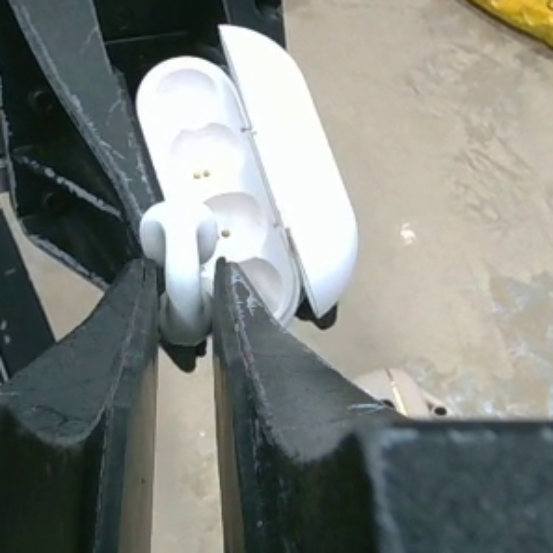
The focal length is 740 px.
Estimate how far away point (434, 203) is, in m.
0.504
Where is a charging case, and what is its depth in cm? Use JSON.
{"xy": [239, 148], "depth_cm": 16.4}
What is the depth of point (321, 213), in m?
0.149
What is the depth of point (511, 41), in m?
0.589
